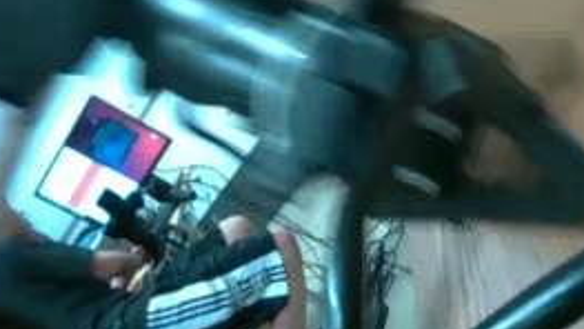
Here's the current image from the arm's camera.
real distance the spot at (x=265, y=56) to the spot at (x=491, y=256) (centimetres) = 56.0
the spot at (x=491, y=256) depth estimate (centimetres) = 74.6
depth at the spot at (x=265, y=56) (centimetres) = 24.9
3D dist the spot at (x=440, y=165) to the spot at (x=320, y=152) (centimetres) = 4.4
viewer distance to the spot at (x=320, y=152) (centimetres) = 23.6
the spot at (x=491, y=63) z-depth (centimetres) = 24.3
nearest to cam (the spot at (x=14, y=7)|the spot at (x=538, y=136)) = spot at (x=538, y=136)
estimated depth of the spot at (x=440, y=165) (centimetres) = 24.8
